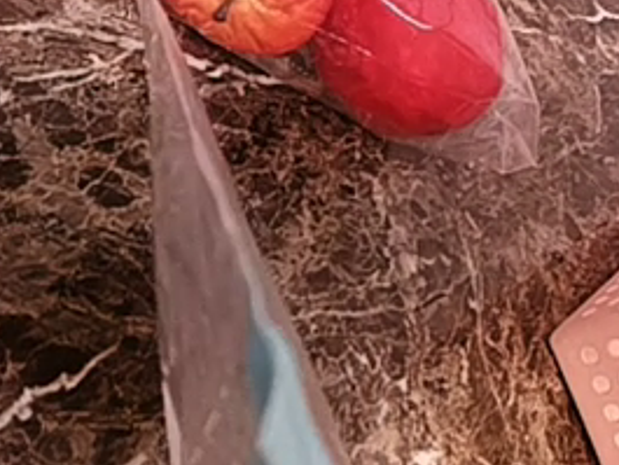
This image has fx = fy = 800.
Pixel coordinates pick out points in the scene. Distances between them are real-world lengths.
Q1. Give an estimate of the distance between pixel [73, 92] and pixel [566, 113].
A1. 304 millimetres.

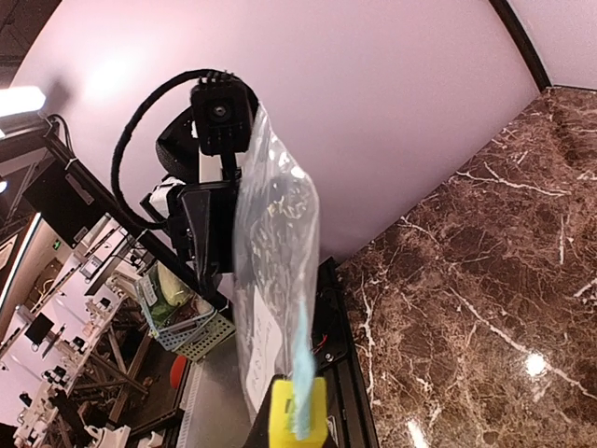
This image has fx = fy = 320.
Q2. Give an estimate of the distance between pixel [71, 397] and pixel [494, 147].
A2. 3735 millimetres.

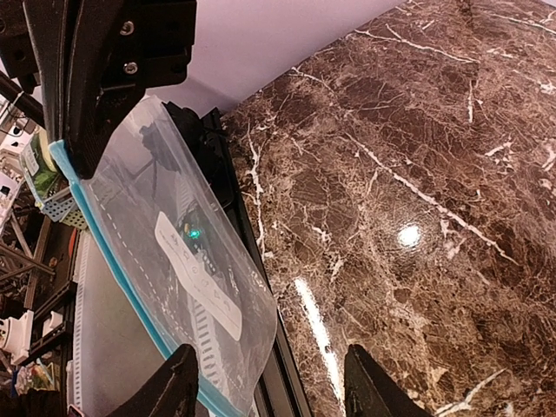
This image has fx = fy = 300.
Q3. Give an estimate of the distance between pixel [42, 276] and pixel [260, 229].
A3. 3481 millimetres.

